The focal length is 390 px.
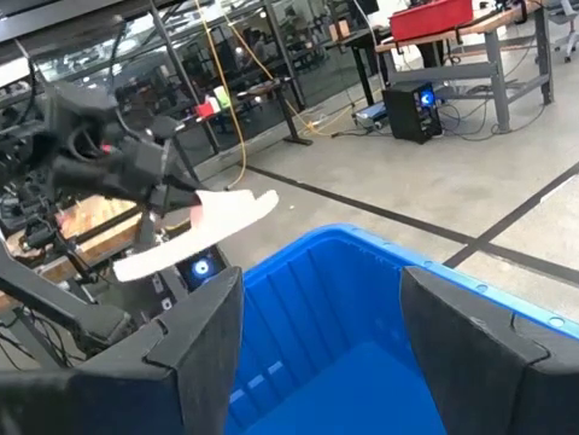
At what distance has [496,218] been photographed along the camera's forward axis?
216.5 centimetres

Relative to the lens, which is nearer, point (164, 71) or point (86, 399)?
point (86, 399)

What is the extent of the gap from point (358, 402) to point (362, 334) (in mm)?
94

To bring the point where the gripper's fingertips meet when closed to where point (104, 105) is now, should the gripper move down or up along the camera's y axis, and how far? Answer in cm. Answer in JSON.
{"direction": "up", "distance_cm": 14.6}

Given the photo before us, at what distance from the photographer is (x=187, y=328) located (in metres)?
0.070

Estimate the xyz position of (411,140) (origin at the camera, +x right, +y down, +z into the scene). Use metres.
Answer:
(1.134, -0.710, 3.622)

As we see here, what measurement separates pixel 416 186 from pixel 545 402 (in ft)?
9.660

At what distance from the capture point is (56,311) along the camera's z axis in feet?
2.082

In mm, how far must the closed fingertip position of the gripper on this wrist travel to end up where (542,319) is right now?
254

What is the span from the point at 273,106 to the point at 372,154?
198.3 centimetres

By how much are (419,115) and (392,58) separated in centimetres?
70.1

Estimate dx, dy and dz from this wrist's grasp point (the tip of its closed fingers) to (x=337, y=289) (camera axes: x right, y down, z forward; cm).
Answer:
(5.3, 8.0, 42.8)

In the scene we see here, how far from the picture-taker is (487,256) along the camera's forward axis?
1.928 m

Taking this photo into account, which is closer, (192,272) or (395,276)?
(395,276)

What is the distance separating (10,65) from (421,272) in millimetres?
5353

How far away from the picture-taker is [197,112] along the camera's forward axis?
4174mm

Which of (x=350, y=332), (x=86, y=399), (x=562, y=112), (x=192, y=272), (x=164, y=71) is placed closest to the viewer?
(x=86, y=399)

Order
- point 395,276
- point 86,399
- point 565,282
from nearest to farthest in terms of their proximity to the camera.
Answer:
point 86,399 < point 395,276 < point 565,282

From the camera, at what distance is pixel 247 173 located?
467.9 cm

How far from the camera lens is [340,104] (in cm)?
536.9

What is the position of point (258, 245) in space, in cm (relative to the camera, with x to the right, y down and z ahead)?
(-23.2, 21.3, 298.7)

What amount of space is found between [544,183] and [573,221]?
0.434 metres

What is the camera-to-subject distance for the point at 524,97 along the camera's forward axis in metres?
3.431

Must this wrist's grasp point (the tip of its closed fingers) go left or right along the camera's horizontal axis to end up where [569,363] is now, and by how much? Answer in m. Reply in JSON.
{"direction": "right", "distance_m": 0.030}

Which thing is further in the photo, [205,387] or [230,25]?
[230,25]

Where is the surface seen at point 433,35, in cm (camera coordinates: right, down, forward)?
(112.9, -142.2, 303.9)

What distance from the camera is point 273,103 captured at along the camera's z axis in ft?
17.091
